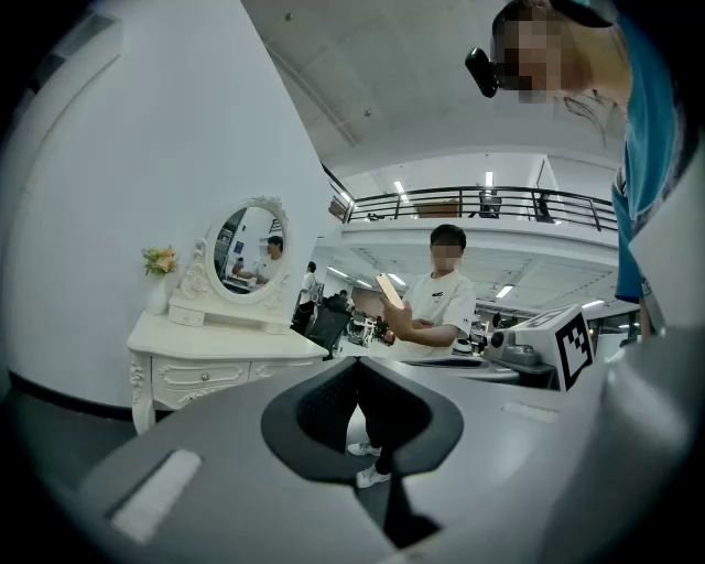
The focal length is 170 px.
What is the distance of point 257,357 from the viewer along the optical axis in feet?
2.090

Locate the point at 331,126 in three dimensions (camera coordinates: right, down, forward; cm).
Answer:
(-63.2, -412.1, 348.2)

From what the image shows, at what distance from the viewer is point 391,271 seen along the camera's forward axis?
16.755 ft

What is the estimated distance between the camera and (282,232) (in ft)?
3.596

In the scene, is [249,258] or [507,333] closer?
[507,333]

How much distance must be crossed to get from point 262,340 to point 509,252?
320.1cm

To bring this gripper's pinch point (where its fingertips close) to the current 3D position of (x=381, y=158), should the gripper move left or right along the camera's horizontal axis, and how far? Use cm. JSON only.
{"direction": "right", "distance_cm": 67.9}

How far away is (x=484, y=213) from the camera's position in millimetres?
2378

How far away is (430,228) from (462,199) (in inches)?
38.52

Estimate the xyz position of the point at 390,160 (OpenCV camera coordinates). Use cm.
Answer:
(89.9, -302.2, 361.3)

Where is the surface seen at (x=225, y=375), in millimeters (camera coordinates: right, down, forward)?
(-527, 387, 523)

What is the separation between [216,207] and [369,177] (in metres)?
4.908

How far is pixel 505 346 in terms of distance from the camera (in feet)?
0.413

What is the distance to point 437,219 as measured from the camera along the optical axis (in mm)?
2486

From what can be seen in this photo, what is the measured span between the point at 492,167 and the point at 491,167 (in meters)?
0.035

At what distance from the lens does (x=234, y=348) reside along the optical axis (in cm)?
60.0

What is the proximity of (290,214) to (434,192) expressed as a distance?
3.064 m

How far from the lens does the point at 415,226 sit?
8.824ft

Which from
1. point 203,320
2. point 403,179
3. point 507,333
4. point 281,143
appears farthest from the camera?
point 403,179

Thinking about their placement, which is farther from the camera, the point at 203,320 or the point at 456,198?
the point at 456,198

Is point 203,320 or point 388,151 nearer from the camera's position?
point 203,320

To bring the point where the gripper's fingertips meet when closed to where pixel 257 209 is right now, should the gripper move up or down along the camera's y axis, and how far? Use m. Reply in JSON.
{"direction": "up", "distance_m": 0.499}

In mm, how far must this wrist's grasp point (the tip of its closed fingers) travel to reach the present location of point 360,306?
5748

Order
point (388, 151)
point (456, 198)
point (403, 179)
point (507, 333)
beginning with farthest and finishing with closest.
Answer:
1. point (403, 179)
2. point (388, 151)
3. point (456, 198)
4. point (507, 333)

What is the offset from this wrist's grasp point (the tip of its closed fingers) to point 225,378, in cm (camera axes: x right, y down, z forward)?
(-53.9, 35.0, 41.3)

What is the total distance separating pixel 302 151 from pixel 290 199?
0.431m

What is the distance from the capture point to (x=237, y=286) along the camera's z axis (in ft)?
2.933
